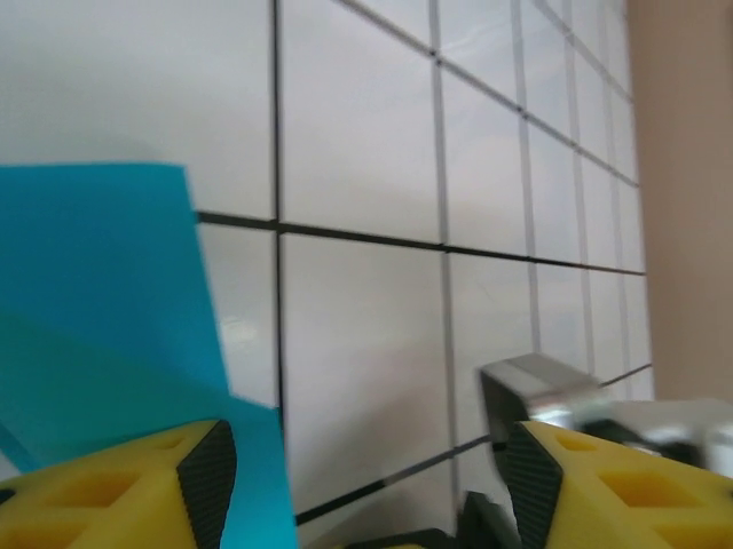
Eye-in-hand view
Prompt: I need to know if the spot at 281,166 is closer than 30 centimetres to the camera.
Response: Yes

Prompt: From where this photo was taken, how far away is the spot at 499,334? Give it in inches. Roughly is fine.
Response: 10 inches

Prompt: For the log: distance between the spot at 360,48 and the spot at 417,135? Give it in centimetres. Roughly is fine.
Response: 5 centimetres

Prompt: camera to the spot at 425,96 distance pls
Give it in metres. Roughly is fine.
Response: 0.23 metres

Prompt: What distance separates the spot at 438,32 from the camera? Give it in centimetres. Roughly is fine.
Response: 24 centimetres

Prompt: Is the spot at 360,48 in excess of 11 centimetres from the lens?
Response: Yes

